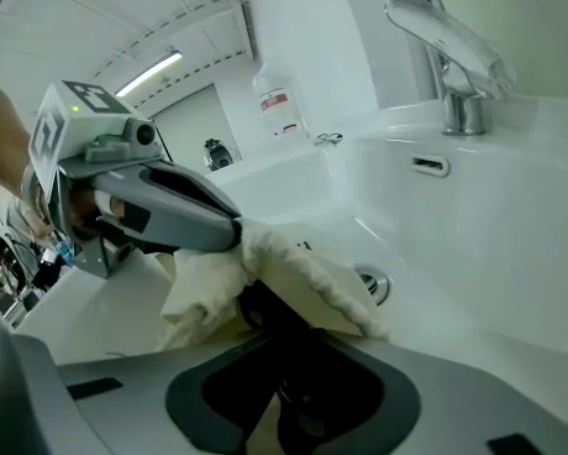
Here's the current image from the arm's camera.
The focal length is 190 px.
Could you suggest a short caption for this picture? Grippers holding a cloth over a sink
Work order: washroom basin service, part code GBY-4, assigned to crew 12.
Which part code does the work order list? The work order lists part code GBY-4.
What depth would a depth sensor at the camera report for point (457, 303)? 12.5 centimeters
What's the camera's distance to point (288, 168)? 42.4 centimeters
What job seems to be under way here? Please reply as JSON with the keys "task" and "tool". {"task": "handling a cloth at a sink, perhaps to wipe it", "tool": "grippers"}
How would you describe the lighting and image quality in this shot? The scene is lit with cool, slightly greenish indoor light, and the image is a bit soft with wide-angle distortion.
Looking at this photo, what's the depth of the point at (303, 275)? 10.5 centimeters
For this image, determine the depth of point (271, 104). 122.6 centimeters
